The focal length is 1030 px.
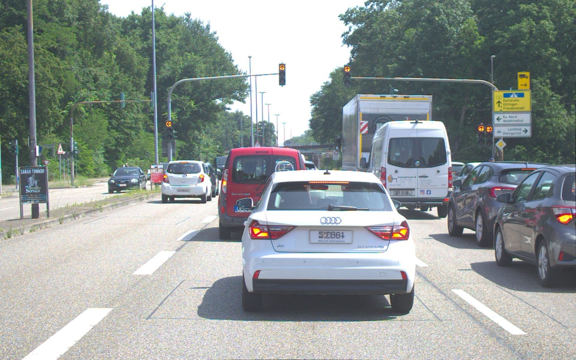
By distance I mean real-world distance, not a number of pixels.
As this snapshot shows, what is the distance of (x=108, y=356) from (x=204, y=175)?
28571 millimetres

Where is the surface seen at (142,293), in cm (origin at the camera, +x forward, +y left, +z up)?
(1169, 163, -132)

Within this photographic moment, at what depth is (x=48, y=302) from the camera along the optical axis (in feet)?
35.5

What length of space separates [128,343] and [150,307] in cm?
211

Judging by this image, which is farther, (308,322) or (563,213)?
(563,213)

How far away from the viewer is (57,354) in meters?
8.06

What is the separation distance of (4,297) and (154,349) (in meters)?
3.66

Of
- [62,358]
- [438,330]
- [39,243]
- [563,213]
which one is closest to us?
[62,358]

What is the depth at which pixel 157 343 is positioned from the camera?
8549 millimetres

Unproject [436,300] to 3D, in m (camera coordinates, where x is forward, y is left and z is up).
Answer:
(11.28, -1.65, -1.35)

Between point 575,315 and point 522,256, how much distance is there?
12.9 ft

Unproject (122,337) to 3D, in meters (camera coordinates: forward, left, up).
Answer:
(8.83, 1.40, -1.37)

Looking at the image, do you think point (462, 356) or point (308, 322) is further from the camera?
point (308, 322)

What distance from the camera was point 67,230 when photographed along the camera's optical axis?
71.8 feet

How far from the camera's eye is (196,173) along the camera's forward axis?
36446 mm

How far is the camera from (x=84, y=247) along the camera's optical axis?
17.6 m

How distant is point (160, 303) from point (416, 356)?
374 centimetres

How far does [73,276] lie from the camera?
13327 mm

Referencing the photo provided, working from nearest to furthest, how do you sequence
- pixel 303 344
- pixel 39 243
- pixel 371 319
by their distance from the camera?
pixel 303 344 → pixel 371 319 → pixel 39 243

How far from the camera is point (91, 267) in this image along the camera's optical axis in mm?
14522

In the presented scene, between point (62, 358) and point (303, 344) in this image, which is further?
point (303, 344)

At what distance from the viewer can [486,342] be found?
8655 mm

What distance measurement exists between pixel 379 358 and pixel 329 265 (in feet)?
5.75
